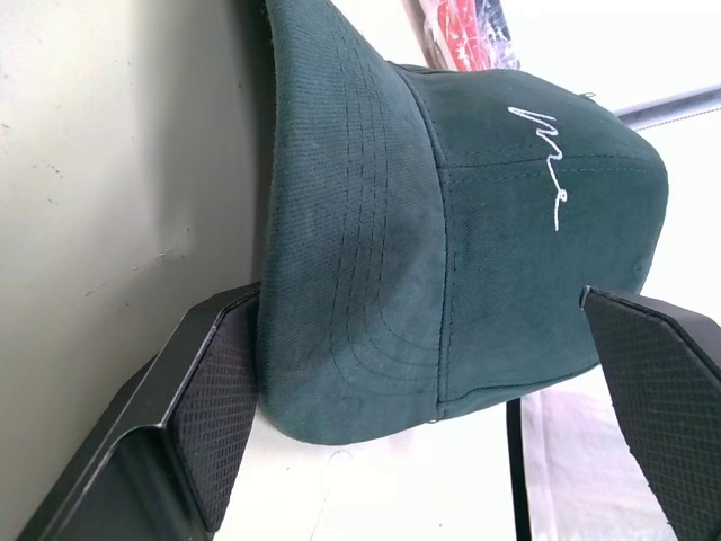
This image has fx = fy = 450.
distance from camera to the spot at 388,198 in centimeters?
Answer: 10.5
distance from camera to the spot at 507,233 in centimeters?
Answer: 14.2
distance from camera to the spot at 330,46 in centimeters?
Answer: 9.9
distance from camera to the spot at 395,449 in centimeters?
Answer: 17.8
